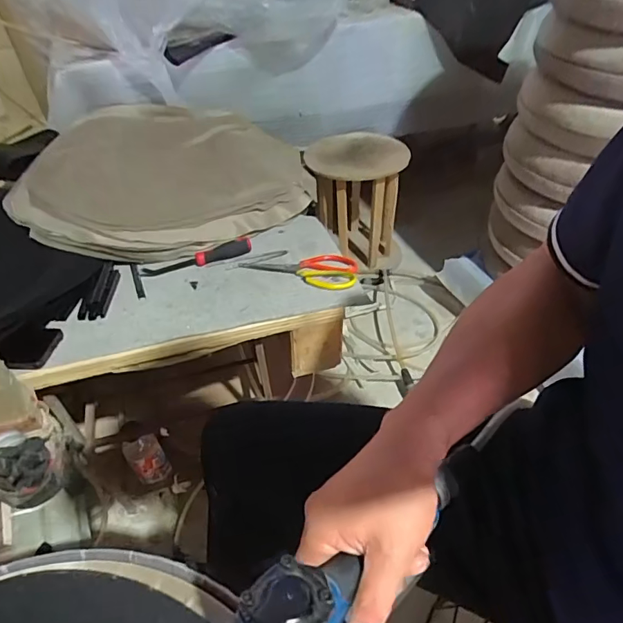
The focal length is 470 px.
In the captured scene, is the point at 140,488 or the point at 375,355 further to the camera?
the point at 375,355

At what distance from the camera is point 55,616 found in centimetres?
35.8

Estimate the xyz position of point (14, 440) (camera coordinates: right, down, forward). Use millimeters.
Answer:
(-390, 169, 605)

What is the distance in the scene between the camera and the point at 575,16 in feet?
2.757

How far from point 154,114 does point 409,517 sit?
130.2 centimetres

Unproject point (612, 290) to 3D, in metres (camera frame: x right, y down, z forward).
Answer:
(0.204, -0.014, 0.324)

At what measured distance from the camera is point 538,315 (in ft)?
1.234

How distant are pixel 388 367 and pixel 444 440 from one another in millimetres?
921

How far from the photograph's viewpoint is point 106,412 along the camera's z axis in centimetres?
119.0

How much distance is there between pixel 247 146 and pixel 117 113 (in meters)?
0.427

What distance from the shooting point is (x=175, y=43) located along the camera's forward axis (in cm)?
120.6

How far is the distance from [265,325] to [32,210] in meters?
0.549

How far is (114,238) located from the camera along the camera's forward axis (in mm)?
846

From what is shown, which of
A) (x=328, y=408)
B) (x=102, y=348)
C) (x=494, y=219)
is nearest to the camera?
(x=328, y=408)

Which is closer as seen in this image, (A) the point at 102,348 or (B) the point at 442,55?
(A) the point at 102,348

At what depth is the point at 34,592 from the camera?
0.371 metres

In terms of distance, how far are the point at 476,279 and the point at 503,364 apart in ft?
3.302

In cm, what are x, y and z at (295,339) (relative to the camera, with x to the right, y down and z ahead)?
(-2.6, 4.5, 75.8)

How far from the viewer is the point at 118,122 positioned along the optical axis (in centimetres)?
124.6

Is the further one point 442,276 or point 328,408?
point 442,276

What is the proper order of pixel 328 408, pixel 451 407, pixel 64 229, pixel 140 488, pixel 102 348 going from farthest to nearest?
pixel 140 488
pixel 64 229
pixel 102 348
pixel 328 408
pixel 451 407

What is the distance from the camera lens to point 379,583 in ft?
0.932

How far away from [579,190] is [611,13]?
2.061 ft
